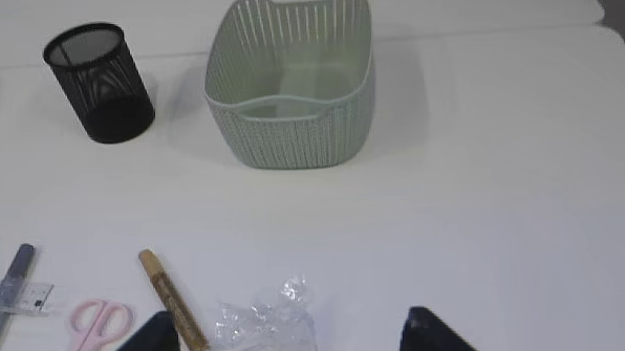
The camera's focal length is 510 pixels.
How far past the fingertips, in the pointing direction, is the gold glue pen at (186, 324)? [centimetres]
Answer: 23.1 centimetres forward.
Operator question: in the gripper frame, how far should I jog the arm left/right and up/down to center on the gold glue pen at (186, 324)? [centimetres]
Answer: The gripper should go 7.4 centimetres to the left and 16.8 centimetres down.
